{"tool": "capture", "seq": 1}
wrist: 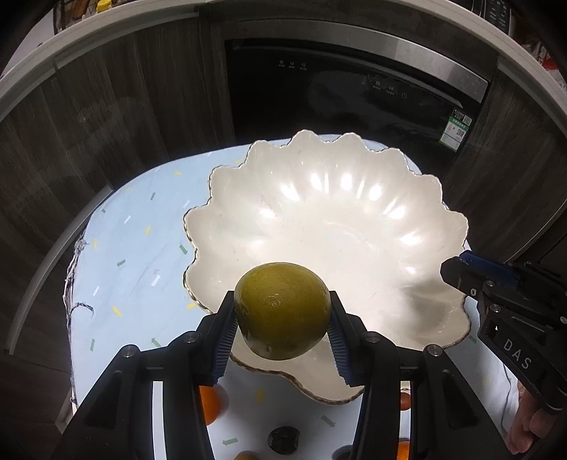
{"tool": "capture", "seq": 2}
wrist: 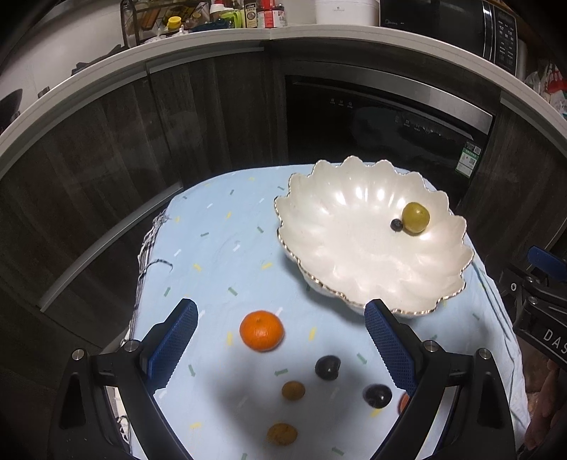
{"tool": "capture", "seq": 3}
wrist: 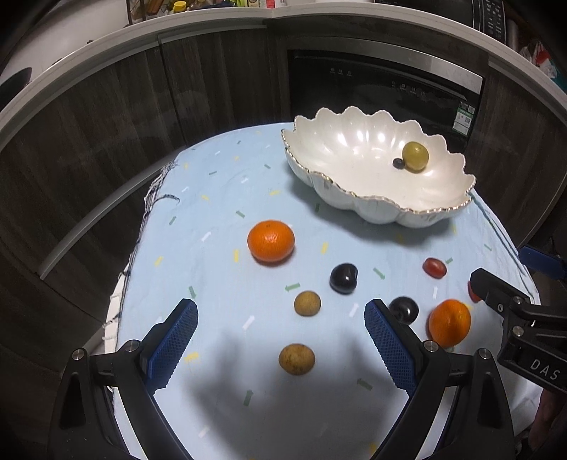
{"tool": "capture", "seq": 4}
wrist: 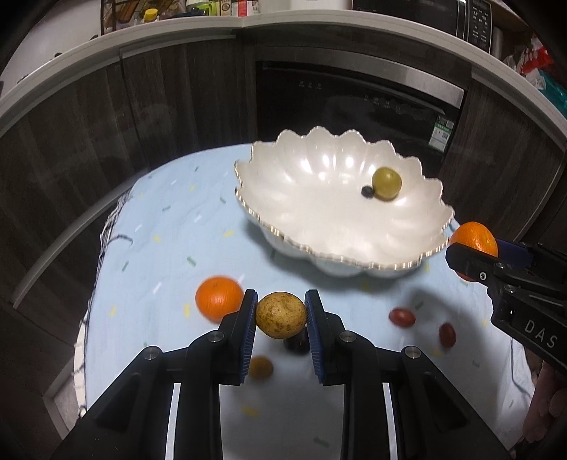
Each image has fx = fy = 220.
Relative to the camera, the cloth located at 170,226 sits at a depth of 27.7 centimeters.
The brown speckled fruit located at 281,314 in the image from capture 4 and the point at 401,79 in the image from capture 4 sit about 53.4 centimeters from each other.
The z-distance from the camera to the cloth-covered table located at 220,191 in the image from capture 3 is 30.6 centimeters.
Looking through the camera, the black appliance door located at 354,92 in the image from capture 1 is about 34.5 centimeters away.
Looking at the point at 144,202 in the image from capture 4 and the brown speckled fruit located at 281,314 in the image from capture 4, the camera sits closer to the brown speckled fruit located at 281,314 in the image from capture 4.
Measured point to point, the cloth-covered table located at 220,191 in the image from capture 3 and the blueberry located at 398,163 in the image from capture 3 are 28.7 centimeters apart.
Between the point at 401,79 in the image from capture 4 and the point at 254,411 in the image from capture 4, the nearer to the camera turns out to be the point at 254,411 in the image from capture 4.
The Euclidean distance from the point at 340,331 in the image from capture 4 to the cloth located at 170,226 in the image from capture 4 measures 27.1 centimeters.
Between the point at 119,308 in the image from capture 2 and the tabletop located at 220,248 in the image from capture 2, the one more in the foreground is the tabletop located at 220,248 in the image from capture 2.
